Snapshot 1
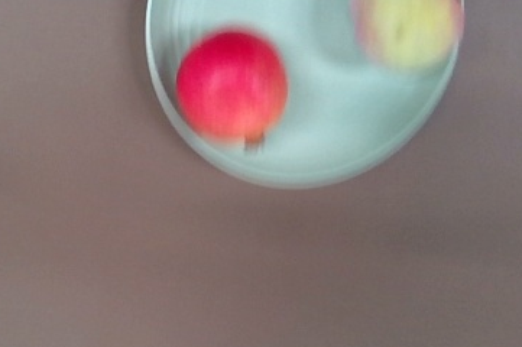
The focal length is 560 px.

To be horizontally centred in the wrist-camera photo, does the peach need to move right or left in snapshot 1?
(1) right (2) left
2
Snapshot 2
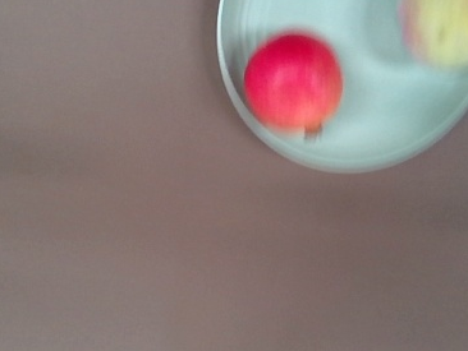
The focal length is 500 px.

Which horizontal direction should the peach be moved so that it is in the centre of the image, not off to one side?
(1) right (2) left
2
